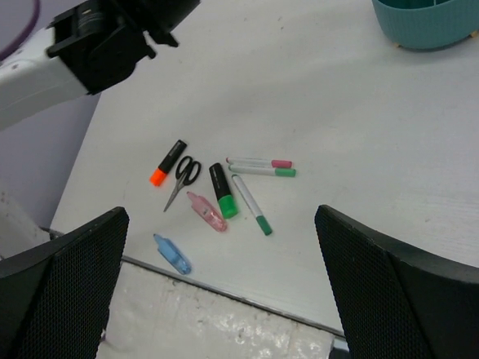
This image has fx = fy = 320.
- How far away along the pointing direction is the green highlighter seen at (x=223, y=190) from the gripper fingertips?
- Roughly 234mm
- Left/right offset of the pink clip seen at (x=206, y=211) with respect to the end effector?
- Left 29mm
- How far are the pincers' tips from the blue clip seen at (x=173, y=253)?
- Roughly 432mm
- Distance the end effector must still advance to come level with the pink clip seen at (x=206, y=211)?
- Roughly 211mm
